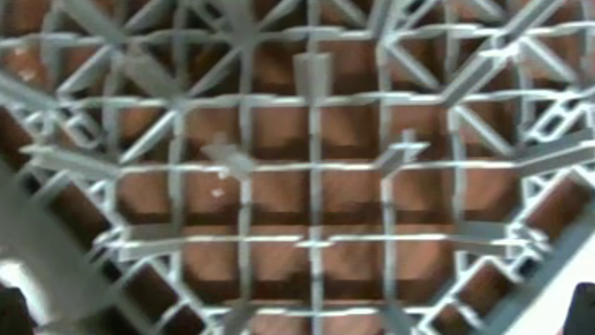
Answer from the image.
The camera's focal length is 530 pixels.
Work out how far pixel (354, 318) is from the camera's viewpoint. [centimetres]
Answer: 29.2 cm
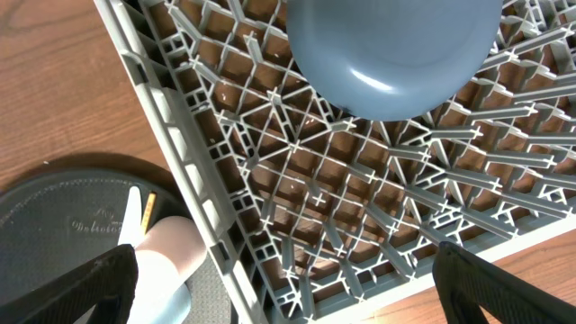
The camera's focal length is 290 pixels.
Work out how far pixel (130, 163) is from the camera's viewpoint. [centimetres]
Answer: 36.2 cm
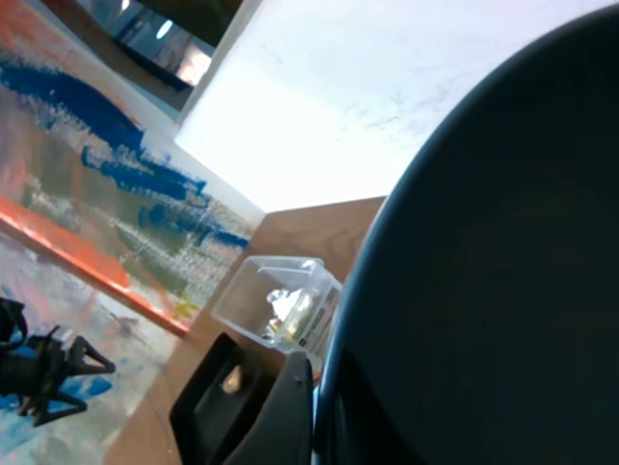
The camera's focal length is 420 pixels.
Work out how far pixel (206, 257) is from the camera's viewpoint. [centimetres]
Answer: 125.6 cm
